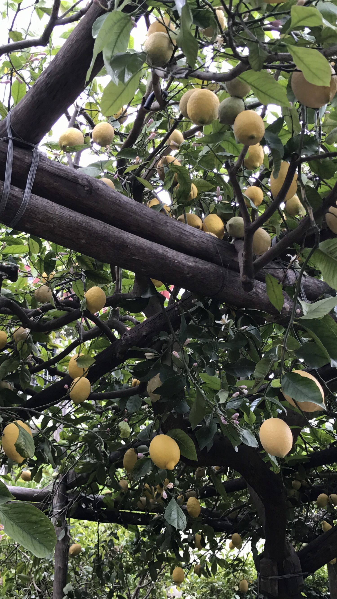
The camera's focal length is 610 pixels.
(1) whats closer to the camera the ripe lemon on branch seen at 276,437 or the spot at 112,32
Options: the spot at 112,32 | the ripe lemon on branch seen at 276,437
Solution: the spot at 112,32
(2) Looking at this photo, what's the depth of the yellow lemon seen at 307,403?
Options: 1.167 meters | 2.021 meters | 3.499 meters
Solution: 1.167 meters
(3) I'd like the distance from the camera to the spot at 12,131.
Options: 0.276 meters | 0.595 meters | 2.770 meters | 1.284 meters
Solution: 1.284 meters
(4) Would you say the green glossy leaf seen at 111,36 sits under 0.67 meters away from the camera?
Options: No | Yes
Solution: No
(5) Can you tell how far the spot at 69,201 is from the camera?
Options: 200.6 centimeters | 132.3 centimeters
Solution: 132.3 centimeters
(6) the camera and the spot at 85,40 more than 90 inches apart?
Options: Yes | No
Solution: No
